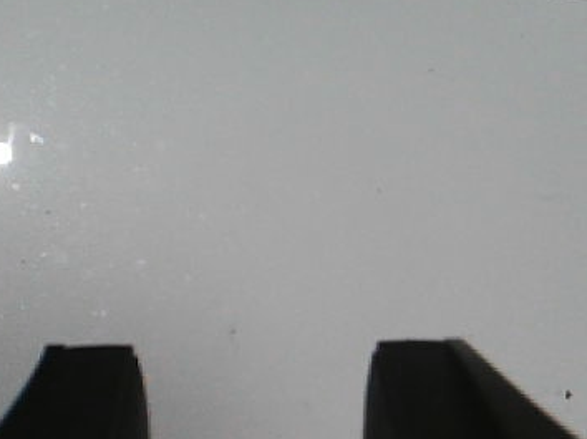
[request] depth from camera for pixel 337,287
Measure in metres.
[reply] ~0.381 m.
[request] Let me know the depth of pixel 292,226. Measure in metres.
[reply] ~0.392 m.
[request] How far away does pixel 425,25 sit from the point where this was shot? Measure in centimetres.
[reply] ~46.3 cm.
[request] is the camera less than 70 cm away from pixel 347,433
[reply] Yes.
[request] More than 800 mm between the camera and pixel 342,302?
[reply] No.
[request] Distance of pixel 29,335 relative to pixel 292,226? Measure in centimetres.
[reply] ~13.0 cm.
